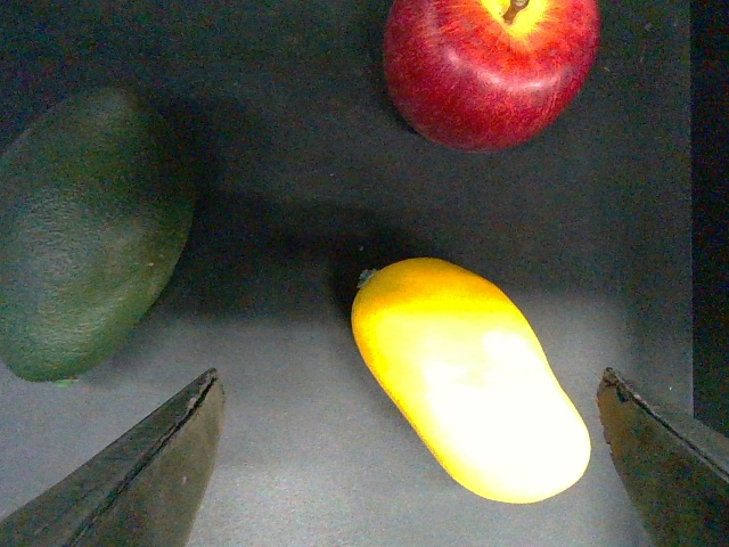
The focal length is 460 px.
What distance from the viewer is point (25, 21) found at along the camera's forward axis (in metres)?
0.176

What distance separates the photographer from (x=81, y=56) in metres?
0.179

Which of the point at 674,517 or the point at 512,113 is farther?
the point at 512,113

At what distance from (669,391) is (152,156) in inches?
10.19

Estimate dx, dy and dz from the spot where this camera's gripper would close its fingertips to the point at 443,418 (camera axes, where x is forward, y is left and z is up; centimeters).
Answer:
(5.4, -1.9, -2.5)

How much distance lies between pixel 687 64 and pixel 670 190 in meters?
0.074

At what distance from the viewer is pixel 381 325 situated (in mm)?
159

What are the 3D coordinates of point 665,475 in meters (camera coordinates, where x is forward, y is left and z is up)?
(0.076, -0.051, -0.033)

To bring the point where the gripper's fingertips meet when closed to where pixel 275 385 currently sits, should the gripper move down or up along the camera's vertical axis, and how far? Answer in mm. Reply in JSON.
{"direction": "down", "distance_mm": 21}

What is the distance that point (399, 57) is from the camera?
16.5 centimetres

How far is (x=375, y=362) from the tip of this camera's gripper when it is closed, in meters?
0.066

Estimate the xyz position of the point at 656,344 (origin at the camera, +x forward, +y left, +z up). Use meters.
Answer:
(0.231, -0.150, -0.034)

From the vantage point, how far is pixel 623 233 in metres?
0.231

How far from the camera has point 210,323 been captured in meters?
0.183

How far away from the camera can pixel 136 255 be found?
0.136m

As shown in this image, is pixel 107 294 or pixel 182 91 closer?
pixel 107 294

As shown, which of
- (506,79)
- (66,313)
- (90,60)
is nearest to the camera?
(66,313)

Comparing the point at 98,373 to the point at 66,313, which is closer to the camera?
the point at 66,313

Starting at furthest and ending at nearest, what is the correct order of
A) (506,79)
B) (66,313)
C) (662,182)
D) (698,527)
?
(662,182) > (506,79) > (66,313) > (698,527)

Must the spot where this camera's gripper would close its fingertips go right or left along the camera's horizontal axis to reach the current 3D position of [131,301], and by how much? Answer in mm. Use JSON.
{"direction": "left", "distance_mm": 80}

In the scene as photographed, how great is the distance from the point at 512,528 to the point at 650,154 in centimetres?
20.2

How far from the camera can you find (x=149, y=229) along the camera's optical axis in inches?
5.48

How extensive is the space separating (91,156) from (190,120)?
62mm

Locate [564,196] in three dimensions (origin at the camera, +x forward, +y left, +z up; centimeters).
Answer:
(22.5, -9.9, 4.1)

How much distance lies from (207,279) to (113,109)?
0.070 m

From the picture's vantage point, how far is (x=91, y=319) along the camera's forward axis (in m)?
0.131

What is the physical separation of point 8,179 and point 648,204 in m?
0.273
